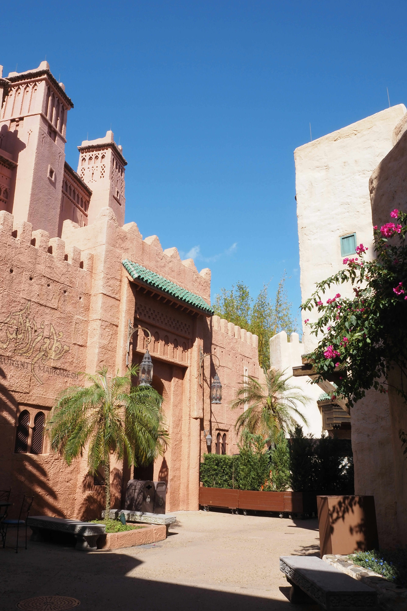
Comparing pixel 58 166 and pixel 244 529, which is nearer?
pixel 244 529

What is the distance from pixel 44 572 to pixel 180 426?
9.62 metres

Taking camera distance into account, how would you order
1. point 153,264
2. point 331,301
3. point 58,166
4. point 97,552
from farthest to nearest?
point 58,166, point 153,264, point 97,552, point 331,301

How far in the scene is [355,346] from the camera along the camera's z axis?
6000mm

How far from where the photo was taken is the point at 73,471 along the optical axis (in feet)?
39.1

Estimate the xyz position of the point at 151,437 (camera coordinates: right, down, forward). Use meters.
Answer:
(-1.12, 2.81, 10.29)

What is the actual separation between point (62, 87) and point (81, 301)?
1210 cm

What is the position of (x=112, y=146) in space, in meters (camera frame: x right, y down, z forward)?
(-4.73, -8.32, 25.27)

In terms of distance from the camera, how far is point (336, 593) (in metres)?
4.52

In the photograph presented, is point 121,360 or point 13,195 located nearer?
point 121,360

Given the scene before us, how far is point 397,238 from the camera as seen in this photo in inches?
266

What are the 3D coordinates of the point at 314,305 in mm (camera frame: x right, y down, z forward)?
(2275, 8, 9875)

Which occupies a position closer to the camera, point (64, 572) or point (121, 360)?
point (64, 572)

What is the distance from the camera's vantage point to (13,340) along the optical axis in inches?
432

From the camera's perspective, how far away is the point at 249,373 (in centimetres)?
2181

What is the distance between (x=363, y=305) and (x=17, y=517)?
28.6ft

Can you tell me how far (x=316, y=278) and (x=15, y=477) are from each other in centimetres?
777

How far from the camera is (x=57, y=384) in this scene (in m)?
11.9

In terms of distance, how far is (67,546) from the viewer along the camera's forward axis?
29.5 feet

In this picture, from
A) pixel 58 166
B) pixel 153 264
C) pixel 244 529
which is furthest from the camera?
pixel 58 166

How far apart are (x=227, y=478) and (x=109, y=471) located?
593 cm

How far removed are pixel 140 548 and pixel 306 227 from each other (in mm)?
7344

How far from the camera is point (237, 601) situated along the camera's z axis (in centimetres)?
582
